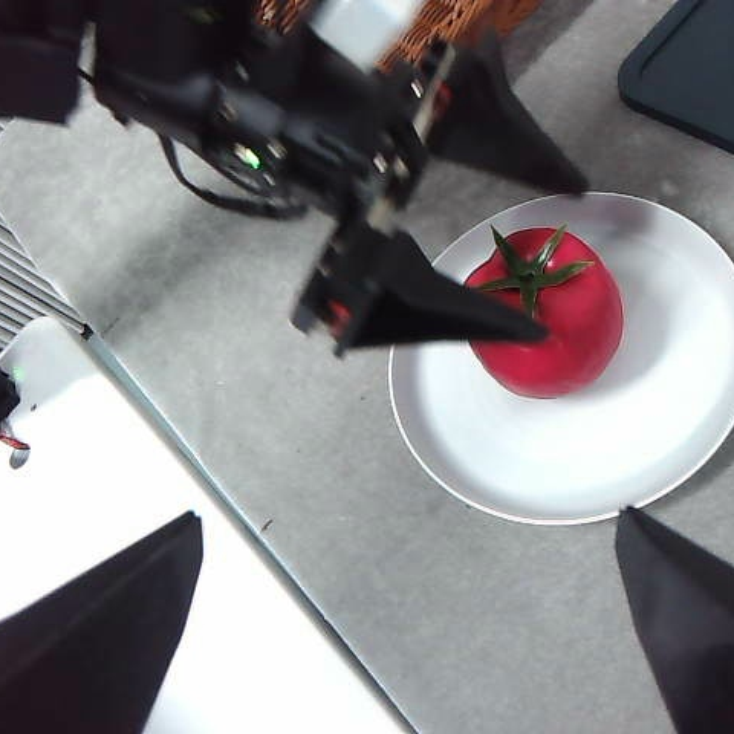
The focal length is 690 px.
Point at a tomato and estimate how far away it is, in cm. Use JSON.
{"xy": [542, 271], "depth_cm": 32.0}
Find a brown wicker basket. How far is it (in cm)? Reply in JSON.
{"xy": [447, 23], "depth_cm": 41.5}
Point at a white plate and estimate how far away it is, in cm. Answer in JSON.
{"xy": [600, 450], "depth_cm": 34.0}
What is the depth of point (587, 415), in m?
0.349
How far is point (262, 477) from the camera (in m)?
0.415
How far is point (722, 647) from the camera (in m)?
0.088
